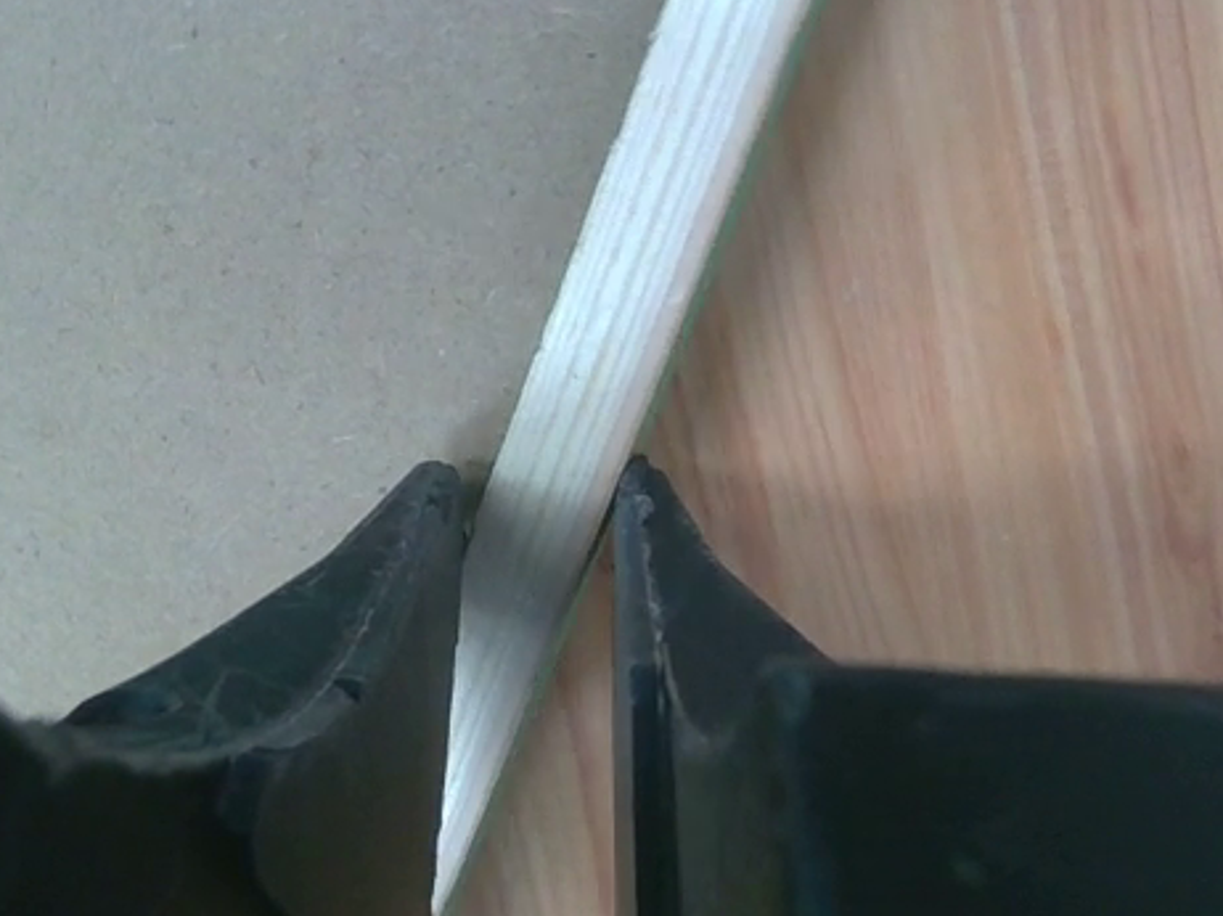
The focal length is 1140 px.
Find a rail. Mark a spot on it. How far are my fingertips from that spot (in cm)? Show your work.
Where the fingertips would meet: pixel (519, 502), depth ≈ 14.9 cm
Rail: pixel (700, 160), depth ≈ 12.6 cm
Forward = object depth − fingertip depth = 12.6 − 14.9 = -2.3 cm
Right of the fingertips ≈ 2.1 cm
Down from the fingertips ≈ -4.1 cm
Straight-line distance = √(forward² + right² + down²) = √((-2.3)² + 2.1² + (-4.1)²) = 5.1 cm
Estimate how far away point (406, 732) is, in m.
0.106
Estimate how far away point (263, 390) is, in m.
0.155
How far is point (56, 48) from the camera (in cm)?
15.4
